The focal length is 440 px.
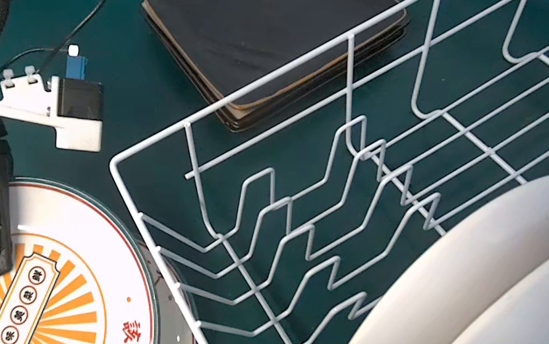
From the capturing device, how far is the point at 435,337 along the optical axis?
194 mm

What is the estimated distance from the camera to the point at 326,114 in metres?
0.466

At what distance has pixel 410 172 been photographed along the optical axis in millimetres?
384

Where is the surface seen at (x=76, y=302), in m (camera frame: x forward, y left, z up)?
(0.271, 0.133, -0.080)

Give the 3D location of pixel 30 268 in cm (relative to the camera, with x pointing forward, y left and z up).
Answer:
(27.1, 16.6, -6.0)

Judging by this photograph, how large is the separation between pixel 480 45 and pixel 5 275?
1.590ft

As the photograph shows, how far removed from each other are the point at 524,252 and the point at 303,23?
0.334m

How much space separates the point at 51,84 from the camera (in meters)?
0.270

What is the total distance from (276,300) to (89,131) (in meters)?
0.191

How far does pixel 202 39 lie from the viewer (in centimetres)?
47.6

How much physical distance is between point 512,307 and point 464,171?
239mm

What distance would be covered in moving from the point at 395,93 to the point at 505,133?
0.321ft

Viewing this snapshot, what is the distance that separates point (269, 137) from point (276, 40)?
0.304 feet

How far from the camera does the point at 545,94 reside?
469 mm

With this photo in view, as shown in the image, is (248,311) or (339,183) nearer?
(248,311)

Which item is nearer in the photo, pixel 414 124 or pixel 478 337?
pixel 478 337

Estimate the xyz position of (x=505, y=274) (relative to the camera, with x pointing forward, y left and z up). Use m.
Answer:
(0.201, -0.090, -0.040)

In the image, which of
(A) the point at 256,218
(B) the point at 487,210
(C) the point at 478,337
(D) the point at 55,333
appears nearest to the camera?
(C) the point at 478,337

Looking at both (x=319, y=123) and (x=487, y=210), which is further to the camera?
(x=319, y=123)

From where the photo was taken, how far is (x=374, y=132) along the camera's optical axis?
0.450m

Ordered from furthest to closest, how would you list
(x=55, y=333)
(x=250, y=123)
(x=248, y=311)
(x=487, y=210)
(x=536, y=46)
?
1. (x=536, y=46)
2. (x=250, y=123)
3. (x=248, y=311)
4. (x=55, y=333)
5. (x=487, y=210)

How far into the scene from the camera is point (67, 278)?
0.274 m

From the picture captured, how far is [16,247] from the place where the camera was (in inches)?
10.67
